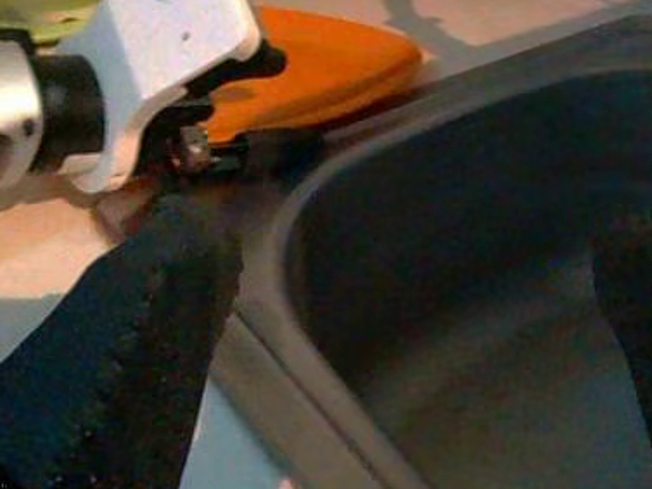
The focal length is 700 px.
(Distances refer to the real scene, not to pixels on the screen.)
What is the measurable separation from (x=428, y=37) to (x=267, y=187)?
0.222 meters

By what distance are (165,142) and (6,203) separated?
0.332 ft

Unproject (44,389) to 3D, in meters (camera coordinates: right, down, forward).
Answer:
(-0.025, 0.013, 0.066)

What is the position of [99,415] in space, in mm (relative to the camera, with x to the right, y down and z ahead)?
(-20, 15, 65)

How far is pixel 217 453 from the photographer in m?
0.222

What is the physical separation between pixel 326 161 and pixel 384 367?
0.476 feet

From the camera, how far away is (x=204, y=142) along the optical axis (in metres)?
0.303

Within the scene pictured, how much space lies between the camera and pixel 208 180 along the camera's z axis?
0.331 m

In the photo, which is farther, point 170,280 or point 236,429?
point 236,429

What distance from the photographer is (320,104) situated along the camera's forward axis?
1.279ft

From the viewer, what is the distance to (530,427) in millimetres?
432

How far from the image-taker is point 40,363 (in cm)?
6.8

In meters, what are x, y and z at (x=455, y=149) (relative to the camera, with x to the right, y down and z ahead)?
(0.077, -0.057, 0.405)

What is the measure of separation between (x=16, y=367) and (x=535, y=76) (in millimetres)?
414

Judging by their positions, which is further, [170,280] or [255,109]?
[255,109]

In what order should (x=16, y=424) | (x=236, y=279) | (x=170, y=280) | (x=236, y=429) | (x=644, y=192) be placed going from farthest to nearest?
(x=644, y=192) > (x=236, y=429) > (x=236, y=279) > (x=170, y=280) > (x=16, y=424)

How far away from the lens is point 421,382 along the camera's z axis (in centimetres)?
44.7

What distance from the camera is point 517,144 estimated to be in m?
0.430

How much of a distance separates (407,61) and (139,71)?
7.93 inches

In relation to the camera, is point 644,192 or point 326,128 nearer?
point 326,128

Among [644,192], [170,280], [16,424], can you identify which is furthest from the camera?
[644,192]

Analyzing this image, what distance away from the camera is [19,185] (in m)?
0.353

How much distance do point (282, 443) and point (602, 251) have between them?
0.145 m
